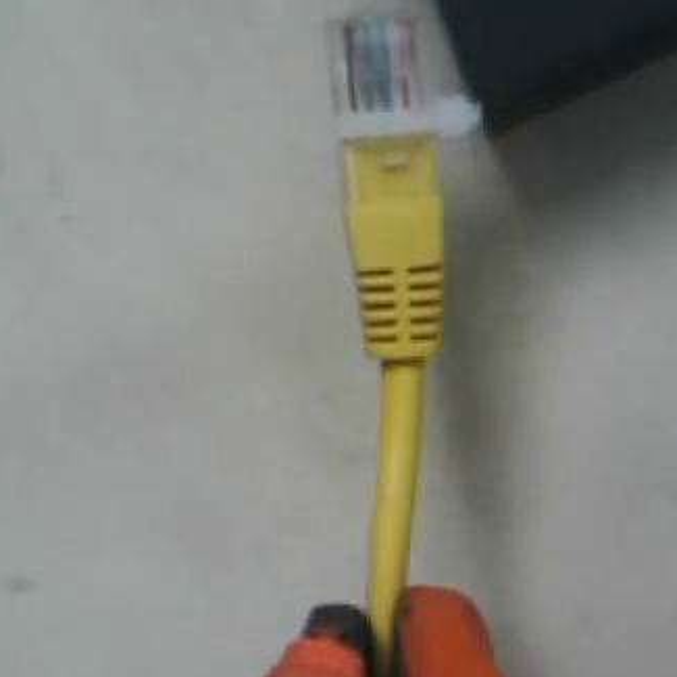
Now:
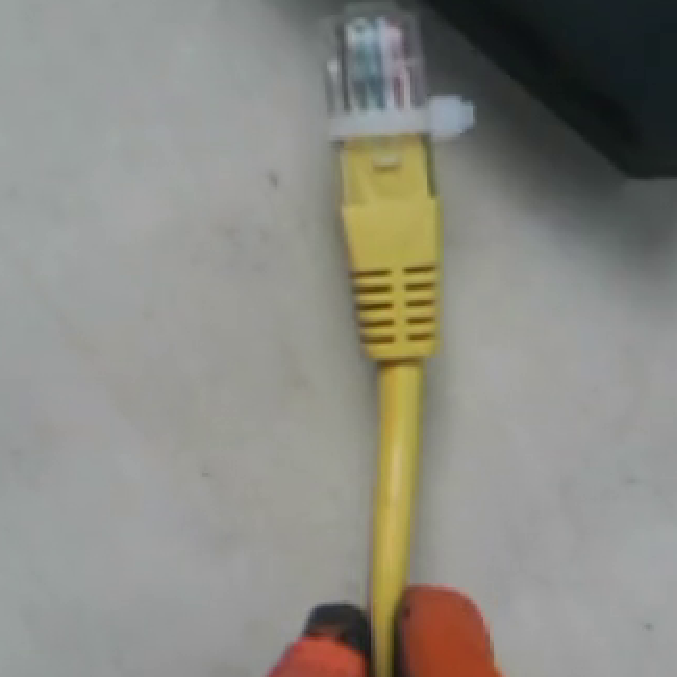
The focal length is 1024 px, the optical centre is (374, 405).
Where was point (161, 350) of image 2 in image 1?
[267, 287]
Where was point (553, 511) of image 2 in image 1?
[670, 409]
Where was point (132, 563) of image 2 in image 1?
[265, 483]
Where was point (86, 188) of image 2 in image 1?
[190, 152]
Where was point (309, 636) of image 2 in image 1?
on the gripper
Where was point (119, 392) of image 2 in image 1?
[237, 329]
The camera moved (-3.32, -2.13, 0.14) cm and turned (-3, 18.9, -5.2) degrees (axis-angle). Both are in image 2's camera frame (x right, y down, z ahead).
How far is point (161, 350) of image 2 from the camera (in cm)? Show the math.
In image 1: (267, 287)
Lens distortion: small
With the camera's turn undone = (267, 287) rotated by (3, -18.9, 5.2) degrees = (-87, 191)
Parallax in x = -87 - 161 = -248 px
Pixels from centre = -87 - 374 = -461 px
Depth = (focal length · move right - pixels from centre · move ahead) / parallax = (1024 · (-3.32) - (-461) · 0.14) / (-248) = (-3399.68 - (-64.54)) / (-248) = -3335.14 / (-248) = 13.4 cm
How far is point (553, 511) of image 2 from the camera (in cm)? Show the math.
In image 1: (670, 409)
Lens distortion: small
With the camera's turn undone = (670, 409) rotated by (3, -18.9, 5.2) degrees = (326, 367)
Parallax in x = 326 - 553 = -227 px
Pixels from centre = 326 - 374 = -48 px
Depth = (focal length · move right - pixels from centre · move ahead) / parallax = (1024 · (-3.32) - (-48) · 0.14) / (-227) = (-3399.68 - (-6.72)) / (-227) = -3392.96 / (-227) = 14.9 cm
